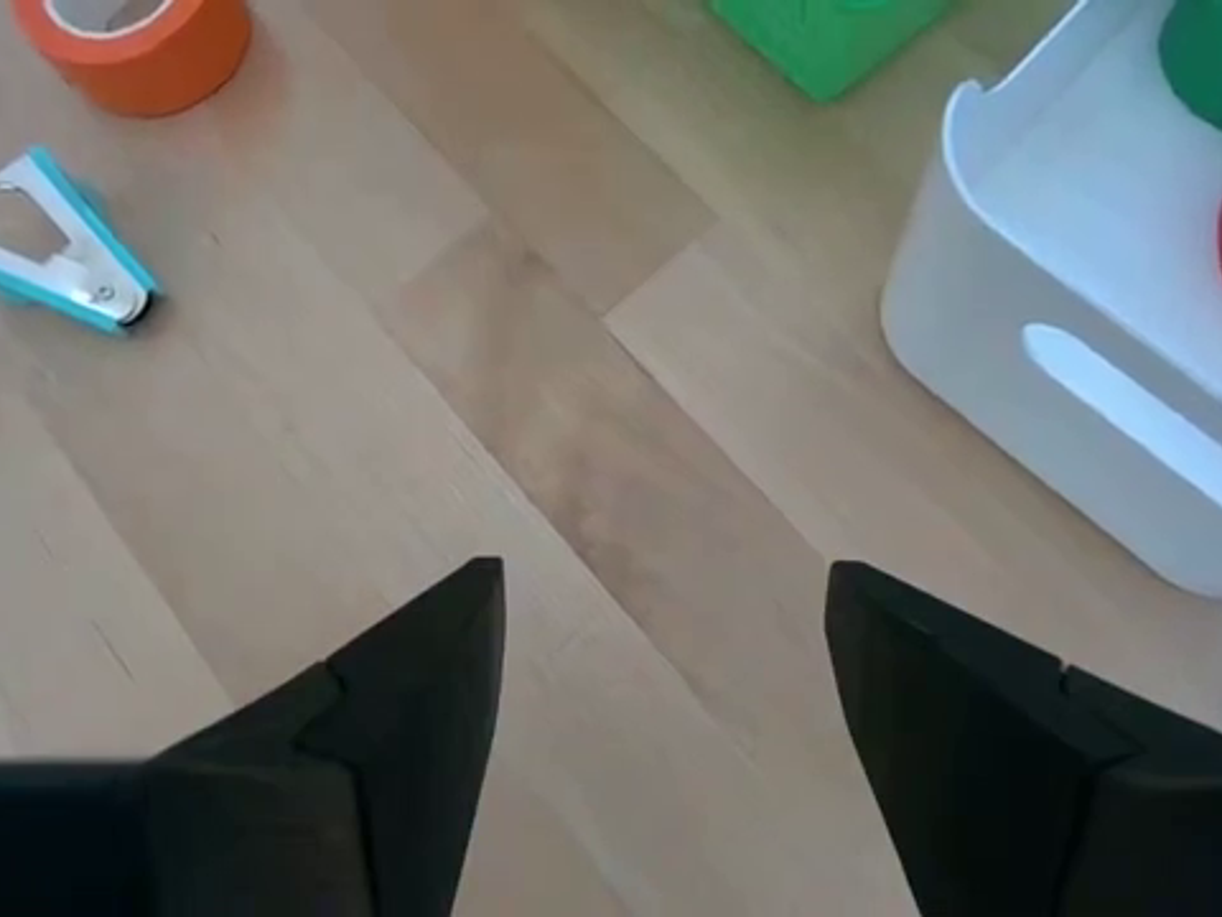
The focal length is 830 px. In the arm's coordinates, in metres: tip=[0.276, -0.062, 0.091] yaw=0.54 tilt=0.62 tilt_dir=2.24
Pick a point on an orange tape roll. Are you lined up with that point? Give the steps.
Orange tape roll: pixel (146, 52)
Spot straight below the gripper: (676, 634)
Gap right in the picture ~ -0.151 m
Gap up in the picture ~ 0.164 m
Picture right, in the arm's axes = (cos(yaw), sin(yaw)) = (cos(0.54), sin(0.54)) = (0.858, 0.514)
Picture up, in the arm's axes = (-sin(yaw), cos(yaw)) = (-0.514, 0.858)
Move = gap right * picture right + gap up * picture up = -0.151 * (0.858, 0.514) + 0.164 * (-0.514, 0.858) = (-0.214, 0.063) m
Target = tip + move = (0.276, -0.062) + (-0.214, 0.063) = (0.062, 0.001) m
Length of the move = sqrt((-0.214)**2 + 0.063**2) = 0.223 m
Lined up (within 0.02 m)? 0.223 >= 0.02, so no
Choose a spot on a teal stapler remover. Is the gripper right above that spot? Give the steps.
Teal stapler remover: pixel (87, 281)
Spot straight below the gripper: (676, 634)
Gap right in the picture ~ -0.166 m
Gap up in the picture ~ 0.097 m
Picture right, in the arm's axes = (cos(yaw), sin(yaw)) = (cos(0.54), sin(0.54)) = (0.858, 0.514)
Picture up, in the arm's axes = (-sin(yaw), cos(yaw)) = (-0.514, 0.858)
Move = gap right * picture right + gap up * picture up = -0.166 * (0.858, 0.514) + 0.097 * (-0.514, 0.858) = (-0.192, -0.002) m
Target = tip + move = (0.276, -0.062) + (-0.192, -0.002) = (0.084, -0.064) m
Length of the move = sqrt((-0.192)**2 + (-0.002)**2) = 0.192 m
Lined up (within 0.02 m)? 0.192 >= 0.02, so no
